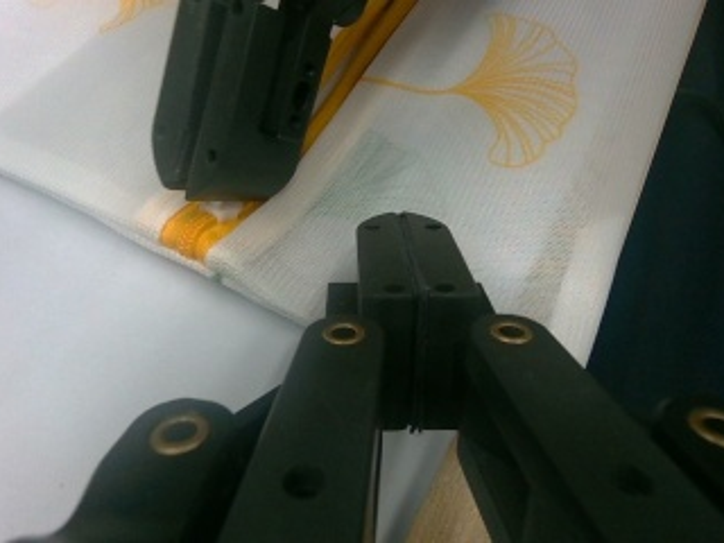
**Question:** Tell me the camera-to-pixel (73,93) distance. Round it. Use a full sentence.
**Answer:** Pixel (73,93) has a depth from the camera of 14 centimetres.

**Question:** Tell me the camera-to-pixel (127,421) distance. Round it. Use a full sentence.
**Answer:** Pixel (127,421) has a depth from the camera of 10 centimetres.

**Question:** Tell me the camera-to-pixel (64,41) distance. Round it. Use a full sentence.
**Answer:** Pixel (64,41) has a depth from the camera of 15 centimetres.

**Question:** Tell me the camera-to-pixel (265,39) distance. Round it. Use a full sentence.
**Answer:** Pixel (265,39) has a depth from the camera of 9 centimetres.

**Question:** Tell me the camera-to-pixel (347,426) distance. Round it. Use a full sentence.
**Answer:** Pixel (347,426) has a depth from the camera of 4 centimetres.

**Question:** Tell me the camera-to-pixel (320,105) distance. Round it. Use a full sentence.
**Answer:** Pixel (320,105) has a depth from the camera of 14 centimetres.

